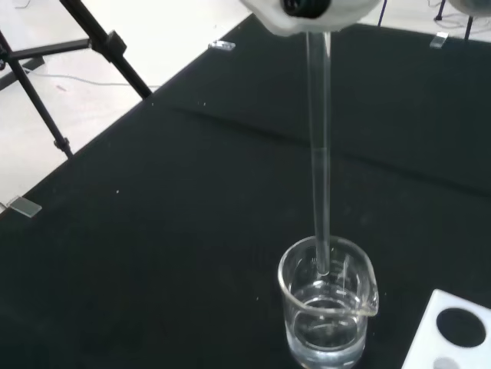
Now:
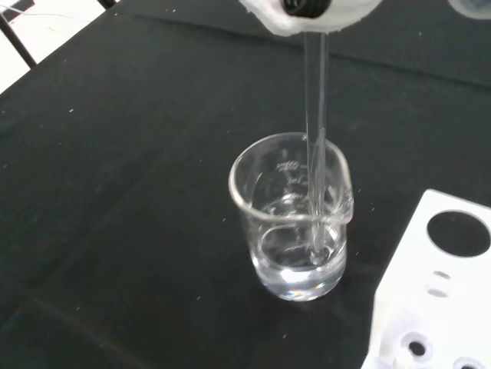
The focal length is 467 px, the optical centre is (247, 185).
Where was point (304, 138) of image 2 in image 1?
[339, 241]
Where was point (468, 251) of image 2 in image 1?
[469, 343]
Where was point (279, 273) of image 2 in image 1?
[311, 351]
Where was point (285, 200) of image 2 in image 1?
[315, 285]
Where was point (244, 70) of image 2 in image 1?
[268, 162]
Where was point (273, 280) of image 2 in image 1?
[305, 356]
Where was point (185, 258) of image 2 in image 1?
[224, 333]
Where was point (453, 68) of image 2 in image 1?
[447, 172]
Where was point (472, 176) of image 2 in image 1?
[467, 269]
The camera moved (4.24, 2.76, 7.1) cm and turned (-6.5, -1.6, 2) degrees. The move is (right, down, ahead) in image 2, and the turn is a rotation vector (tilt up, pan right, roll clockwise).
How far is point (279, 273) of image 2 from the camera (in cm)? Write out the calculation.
In image 1: (311, 351)
Lens distortion: small
With the camera's turn undone = (311, 351) rotated by (6.5, 1.6, -2) degrees = (327, 292)
Shift in x = 327 - 279 = 48 px
Pixels from centre = 327 - 247 = 80 px
Depth = (focal length × move right - pixels from centre × move ahead) / shift = (467 × 4.24 - 80 × 7.1) / 48 = (1980.08 - 568) / 48 = 1412.08 / 48 = 29.4 cm
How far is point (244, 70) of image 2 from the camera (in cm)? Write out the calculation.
In image 1: (268, 162)
Lens distortion: small
With the camera's turn undone = (268, 162) rotated by (6.5, 1.6, -2) degrees = (280, 107)
Shift in y = 107 - 70 = 37 px
Pixels from centre = 107 - 185 = -78 px
Depth = (focal length × move down - pixels from centre × move ahead) / shift = (467 × 2.76 - (-78) × 7.1) / 37 = (1288.92 - (-553.8)) / 37 = 1842.72 / 37 = 49.8 cm
